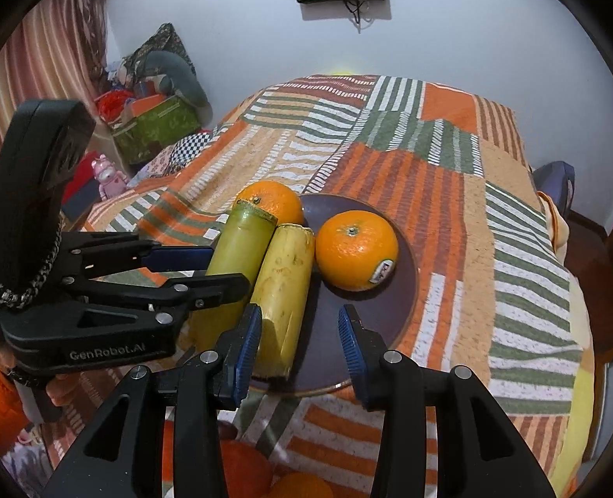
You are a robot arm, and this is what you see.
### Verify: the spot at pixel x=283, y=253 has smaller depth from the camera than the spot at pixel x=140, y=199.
Yes

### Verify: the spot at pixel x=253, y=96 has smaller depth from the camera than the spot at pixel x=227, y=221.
No

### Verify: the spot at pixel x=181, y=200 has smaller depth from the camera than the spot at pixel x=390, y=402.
No

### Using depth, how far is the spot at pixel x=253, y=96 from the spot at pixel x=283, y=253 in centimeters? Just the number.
44.8

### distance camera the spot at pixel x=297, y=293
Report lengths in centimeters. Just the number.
14.8

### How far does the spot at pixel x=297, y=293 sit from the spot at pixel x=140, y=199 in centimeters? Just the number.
34.4

